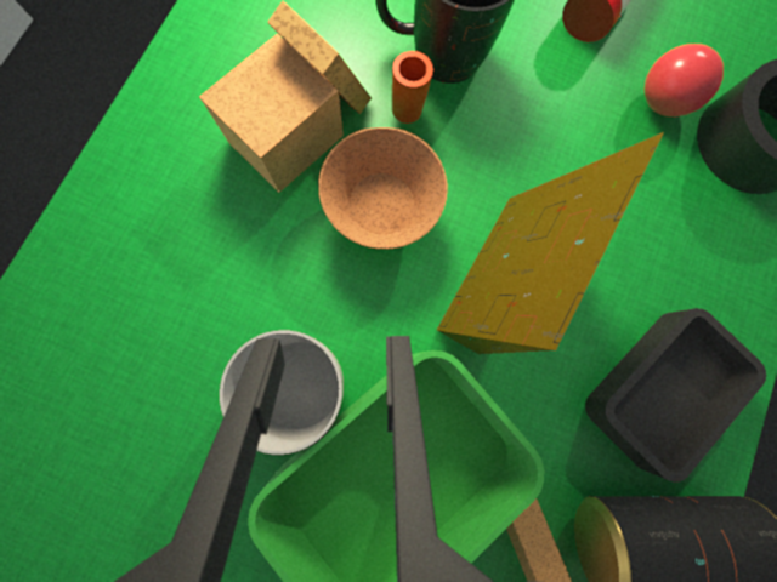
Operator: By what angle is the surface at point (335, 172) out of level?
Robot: 61 degrees
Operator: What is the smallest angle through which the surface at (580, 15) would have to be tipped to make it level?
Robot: 90 degrees
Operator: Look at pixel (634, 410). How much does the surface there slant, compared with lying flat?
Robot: 0 degrees
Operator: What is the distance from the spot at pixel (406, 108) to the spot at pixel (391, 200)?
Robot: 78 mm
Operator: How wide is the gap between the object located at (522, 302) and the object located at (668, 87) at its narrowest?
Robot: 136 mm
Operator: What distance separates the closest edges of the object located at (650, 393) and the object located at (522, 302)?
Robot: 95 mm
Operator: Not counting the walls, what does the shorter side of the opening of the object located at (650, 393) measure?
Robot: 65 mm
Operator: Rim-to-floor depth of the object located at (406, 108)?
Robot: 50 mm
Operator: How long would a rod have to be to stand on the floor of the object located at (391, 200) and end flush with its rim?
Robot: 36 mm
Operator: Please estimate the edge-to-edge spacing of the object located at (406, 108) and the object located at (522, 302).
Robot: 109 mm
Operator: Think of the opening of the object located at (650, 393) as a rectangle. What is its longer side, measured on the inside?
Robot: 108 mm
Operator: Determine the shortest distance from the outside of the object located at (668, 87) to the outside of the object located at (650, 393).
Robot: 172 mm
